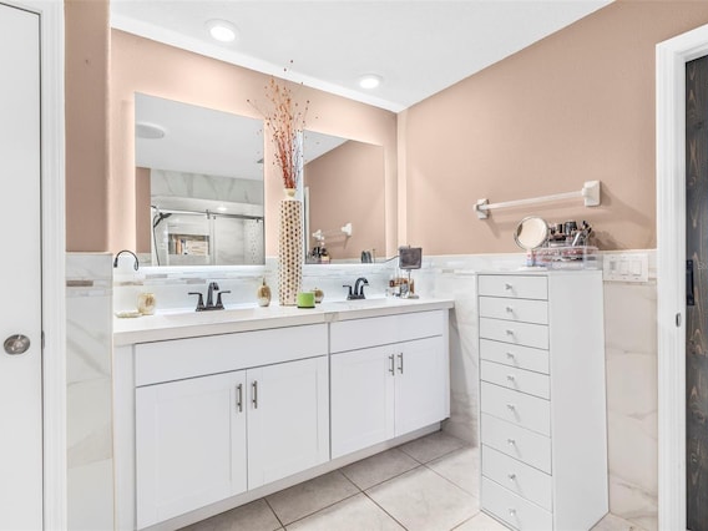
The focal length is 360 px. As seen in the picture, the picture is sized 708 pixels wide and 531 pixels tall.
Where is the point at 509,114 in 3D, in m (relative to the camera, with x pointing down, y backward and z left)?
(-0.90, -2.20, -0.92)

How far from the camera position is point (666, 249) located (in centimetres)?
157

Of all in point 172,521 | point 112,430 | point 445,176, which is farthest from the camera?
point 445,176

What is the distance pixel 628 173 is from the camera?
170 cm

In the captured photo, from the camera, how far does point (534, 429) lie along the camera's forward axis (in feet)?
5.17

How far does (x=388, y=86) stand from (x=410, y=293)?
4.74 ft

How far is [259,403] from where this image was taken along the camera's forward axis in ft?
5.31

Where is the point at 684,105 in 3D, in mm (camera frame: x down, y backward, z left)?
(-677, -1586, -1397)

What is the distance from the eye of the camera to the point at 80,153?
125 centimetres

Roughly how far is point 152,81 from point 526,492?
2.72 meters

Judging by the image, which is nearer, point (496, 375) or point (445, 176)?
point (496, 375)

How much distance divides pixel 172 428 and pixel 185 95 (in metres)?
1.74

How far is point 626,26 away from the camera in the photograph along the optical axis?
67.4 inches

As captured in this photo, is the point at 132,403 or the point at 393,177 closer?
the point at 132,403

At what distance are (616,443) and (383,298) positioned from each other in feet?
4.93

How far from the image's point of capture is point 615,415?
68.2 inches

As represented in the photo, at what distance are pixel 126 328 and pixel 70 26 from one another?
1.09 metres

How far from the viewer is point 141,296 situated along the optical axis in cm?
182

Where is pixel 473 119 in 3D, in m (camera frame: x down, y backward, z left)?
(-0.96, -2.40, -0.77)

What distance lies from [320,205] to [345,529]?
1.87 metres

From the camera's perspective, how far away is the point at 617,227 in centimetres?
174

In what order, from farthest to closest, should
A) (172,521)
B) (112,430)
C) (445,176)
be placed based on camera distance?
(445,176) → (172,521) → (112,430)

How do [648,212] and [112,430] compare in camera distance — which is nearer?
[112,430]
